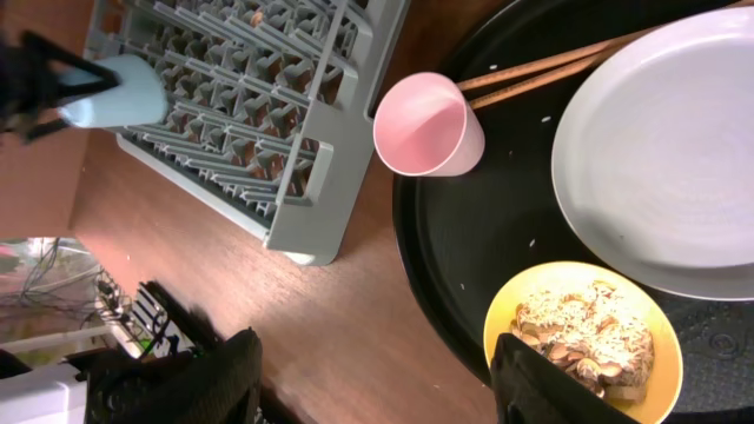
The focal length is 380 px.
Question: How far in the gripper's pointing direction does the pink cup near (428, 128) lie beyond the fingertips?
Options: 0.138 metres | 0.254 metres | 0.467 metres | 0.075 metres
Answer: 0.254 metres

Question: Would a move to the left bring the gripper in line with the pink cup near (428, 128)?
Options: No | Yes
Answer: No

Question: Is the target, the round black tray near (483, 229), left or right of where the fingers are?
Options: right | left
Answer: right

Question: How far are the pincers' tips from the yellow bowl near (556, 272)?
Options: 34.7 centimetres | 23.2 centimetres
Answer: 23.2 centimetres

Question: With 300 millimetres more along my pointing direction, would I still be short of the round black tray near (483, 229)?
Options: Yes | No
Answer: No

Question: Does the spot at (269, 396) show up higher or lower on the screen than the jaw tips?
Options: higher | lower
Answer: lower

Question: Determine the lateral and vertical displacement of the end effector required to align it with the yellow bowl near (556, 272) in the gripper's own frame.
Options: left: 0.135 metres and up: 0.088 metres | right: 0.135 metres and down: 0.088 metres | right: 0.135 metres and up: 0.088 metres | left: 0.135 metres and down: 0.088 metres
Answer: right: 0.135 metres and down: 0.088 metres

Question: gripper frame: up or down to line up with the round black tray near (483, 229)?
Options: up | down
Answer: down

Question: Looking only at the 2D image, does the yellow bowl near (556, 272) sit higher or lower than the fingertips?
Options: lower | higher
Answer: higher

